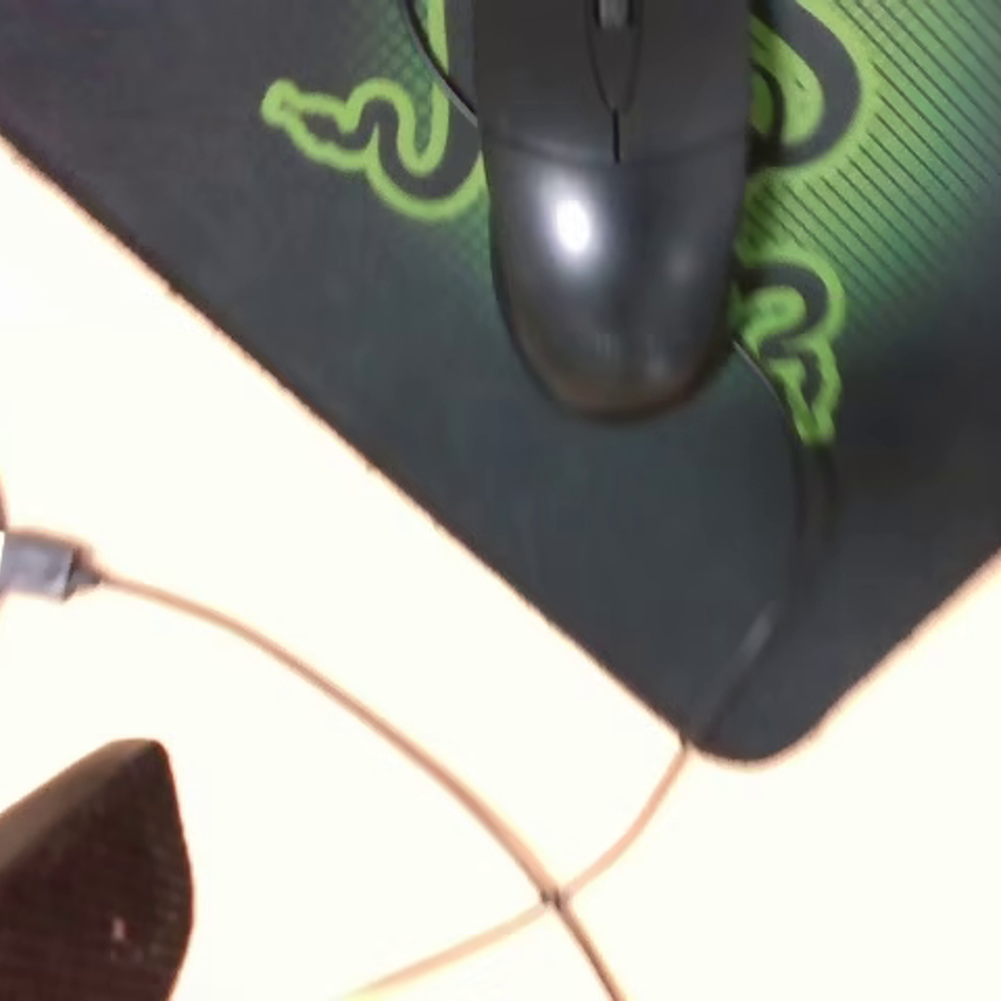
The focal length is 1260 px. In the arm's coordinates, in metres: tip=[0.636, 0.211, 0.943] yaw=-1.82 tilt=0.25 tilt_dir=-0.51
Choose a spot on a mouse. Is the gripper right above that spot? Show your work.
Mouse: at (614, 103)
Where the gripper would land: (614, 506)
Error right in the image ≈ 0.000 m
Error up in the image ≈ 0.090 m
Image right, in the arm's axes = (cos(yaw), sin(yaw)) = (cos(-1.82), sin(-1.82)) = (-0.247, -0.969)
Image up, in the arm's axes = (-sin(yaw), cos(yaw)) = (0.969, -0.247)
Move = error right × image right + error up × image up = 0.000 × (-0.247, -0.969) + 0.090 × (0.969, -0.247) = (0.087, -0.022) m
Target = tip + move = (0.636, 0.211) + (0.087, -0.022) = (0.723, 0.189) m
Distance to move = √(0.087² + (-0.022)²) = 0.090 m
Lined up (within 0.02 m)? 0.090 ≥ 0.02, so no
